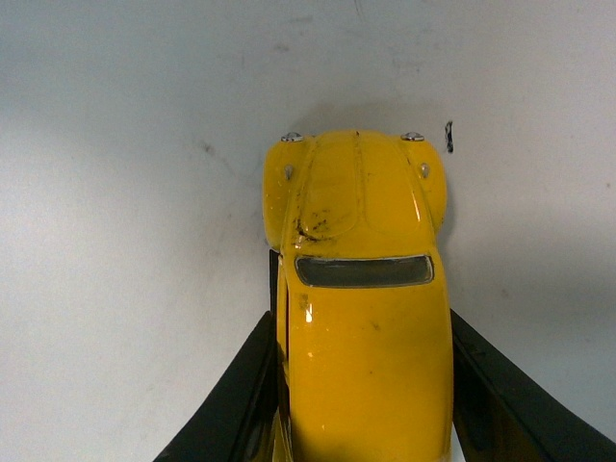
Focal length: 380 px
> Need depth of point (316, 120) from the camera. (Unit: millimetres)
113mm
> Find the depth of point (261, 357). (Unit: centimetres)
8cm
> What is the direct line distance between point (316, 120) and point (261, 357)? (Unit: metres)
0.07m
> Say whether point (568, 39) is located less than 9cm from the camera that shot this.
No
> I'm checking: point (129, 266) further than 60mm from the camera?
Yes
